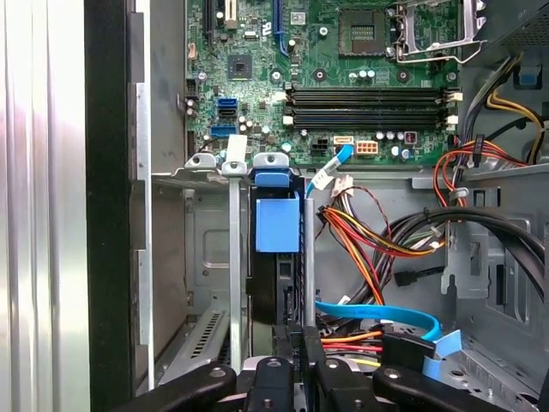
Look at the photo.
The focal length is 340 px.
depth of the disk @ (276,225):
16.6 centimetres
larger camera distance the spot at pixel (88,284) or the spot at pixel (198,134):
the spot at pixel (198,134)
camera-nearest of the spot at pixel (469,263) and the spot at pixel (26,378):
the spot at pixel (469,263)
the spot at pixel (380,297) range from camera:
25.1 centimetres
